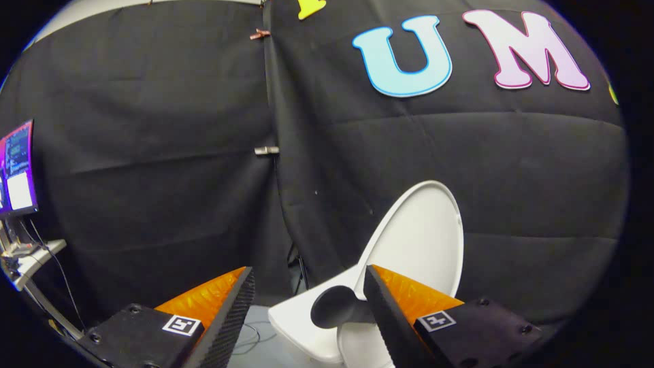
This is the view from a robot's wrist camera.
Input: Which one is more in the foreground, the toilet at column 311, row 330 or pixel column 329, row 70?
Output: the toilet at column 311, row 330
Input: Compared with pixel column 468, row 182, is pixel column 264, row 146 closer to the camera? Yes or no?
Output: no
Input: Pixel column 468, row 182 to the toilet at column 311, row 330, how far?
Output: 22.5 inches
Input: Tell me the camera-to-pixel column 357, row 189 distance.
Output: 33.3 inches
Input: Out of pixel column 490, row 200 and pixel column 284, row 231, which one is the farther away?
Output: pixel column 284, row 231
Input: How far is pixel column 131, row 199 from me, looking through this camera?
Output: 20.5 inches
